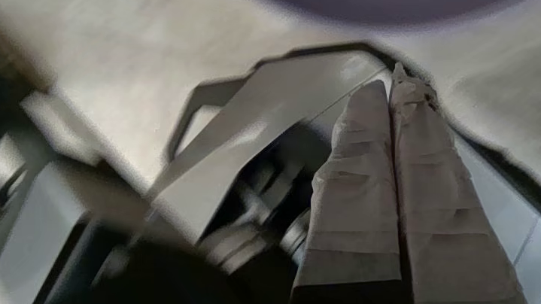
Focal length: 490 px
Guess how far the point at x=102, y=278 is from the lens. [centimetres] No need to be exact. 33 centimetres.
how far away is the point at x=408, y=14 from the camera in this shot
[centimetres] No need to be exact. 14 centimetres.
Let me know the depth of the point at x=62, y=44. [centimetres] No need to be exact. 125 centimetres.
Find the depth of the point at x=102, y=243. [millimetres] 368 millimetres.
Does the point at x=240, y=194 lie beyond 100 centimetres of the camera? No.
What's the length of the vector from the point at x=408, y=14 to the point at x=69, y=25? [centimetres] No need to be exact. 121 centimetres.
